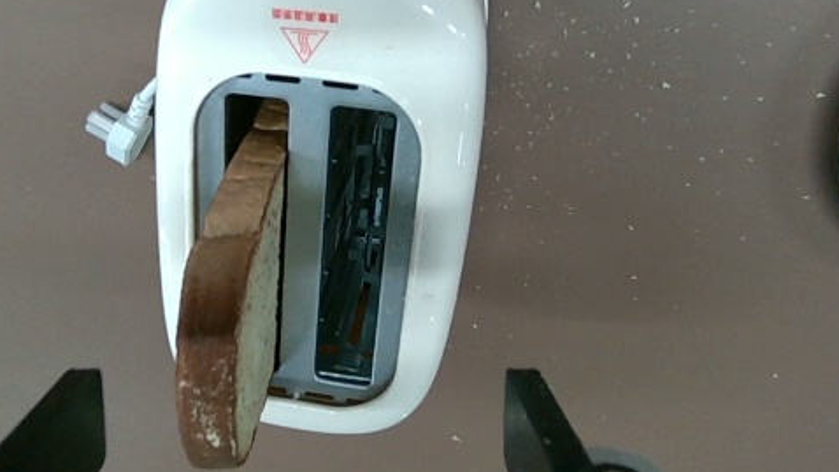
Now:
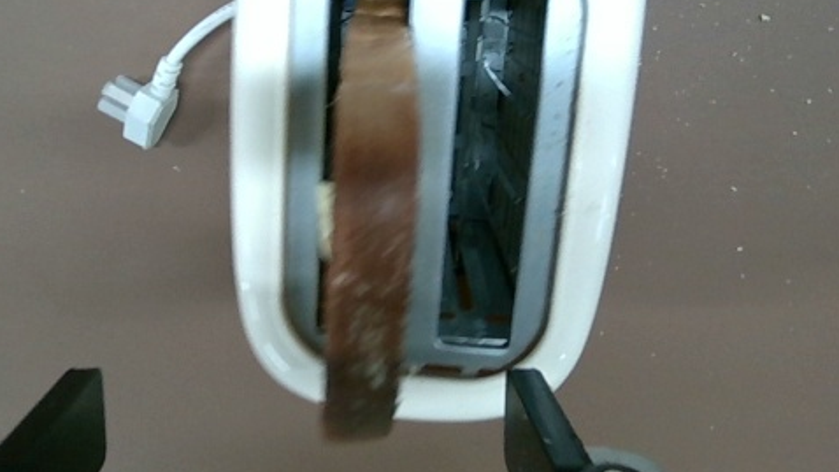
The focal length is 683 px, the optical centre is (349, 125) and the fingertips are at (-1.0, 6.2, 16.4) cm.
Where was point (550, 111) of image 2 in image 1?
[397, 220]
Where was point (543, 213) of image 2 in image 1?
[392, 294]
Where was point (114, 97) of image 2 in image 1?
[97, 124]
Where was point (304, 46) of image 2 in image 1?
[206, 159]
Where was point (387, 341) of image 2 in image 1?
[218, 421]
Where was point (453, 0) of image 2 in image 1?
[320, 134]
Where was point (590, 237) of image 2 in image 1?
[426, 317]
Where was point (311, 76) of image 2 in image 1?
[213, 180]
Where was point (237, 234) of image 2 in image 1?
[162, 284]
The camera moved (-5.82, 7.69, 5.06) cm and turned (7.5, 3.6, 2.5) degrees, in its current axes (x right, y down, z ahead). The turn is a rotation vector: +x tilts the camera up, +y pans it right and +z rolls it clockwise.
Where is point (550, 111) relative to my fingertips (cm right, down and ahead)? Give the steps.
In image 1: (397, 220)
Lens distortion: small
Corrected for the turn = (397, 220) rotated by (-7.5, -3.6, -2.5) degrees = (361, 312)
Shift in y = 312 - 111 = 201 px
Pixels from centre = 312 - 125 = 187 px
Depth = (focal length × move down - pixels from centre × move ahead) / shift = (683 × 7.69 - 187 × 5.06) / 201 = (5252.27 - 946.22) / 201 = 4306.05 / 201 = 21.4 cm
Right of the camera = (x - centre x) × depth / focal length = (550 - 349) × 21.4 / 683 = 6.3 cm
Down from the camera = (y - centre y) × depth / focal length = (111 - 125) × 21.4 / 683 = -0.4 cm
Offset = (right, down, depth) - fingertips = (6.3, -0.4, 21.4) - (-1.0, 6.2, 16.4) = (7.3, -6.6, 5.0) cm
Between the fingers? no
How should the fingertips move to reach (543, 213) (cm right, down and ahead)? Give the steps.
In image 1: (392, 294)
Lens distortion: small
Corrected for the turn = (392, 294) rotated by (-7.5, -3.6, -2.5) degrees = (360, 391)
Shift in x = 360 - 543 = -183 px
Pixels from centre = 360 - 349 = 11 px
Depth = (focal length × move right - pixels from centre × move ahead) / shift = (683 × (-5.82) - 11 × 5.06) / (-183) = (-3975.06 - 55.66) / (-183) = -4030.72 / (-183) = 22.0 cm
Right of the camera = (x - centre x) × depth / focal length = (543 - 349) × 22.0 / 683 = 6.2 cm
Down from the camera = (y - centre y) × depth / focal length = (213 - 125) × 22.0 / 683 = 2.8 cm
Offset = (right, down, depth) - fingertips = (6.2, 2.8, 22.0) - (-1.0, 6.2, 16.4) = (7.2, -3.4, 5.6) cm
Between the fingers? no
